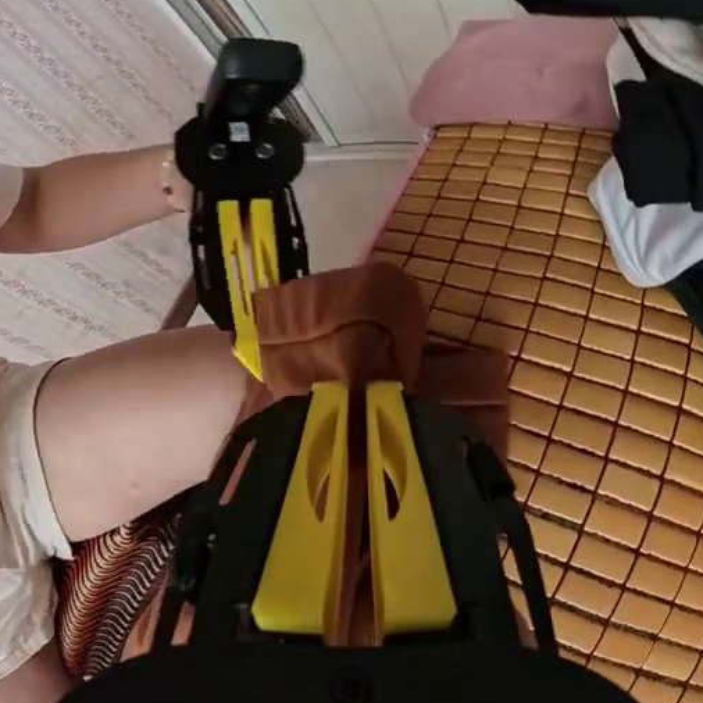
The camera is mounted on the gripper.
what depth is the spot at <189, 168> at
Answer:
20.9 cm.
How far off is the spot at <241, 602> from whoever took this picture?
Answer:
5.7 cm.
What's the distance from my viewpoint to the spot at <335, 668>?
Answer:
4.3 cm.
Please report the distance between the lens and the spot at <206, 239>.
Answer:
21.2 cm.
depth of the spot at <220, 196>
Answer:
21.5 cm.
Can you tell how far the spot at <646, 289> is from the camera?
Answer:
25.5 cm.
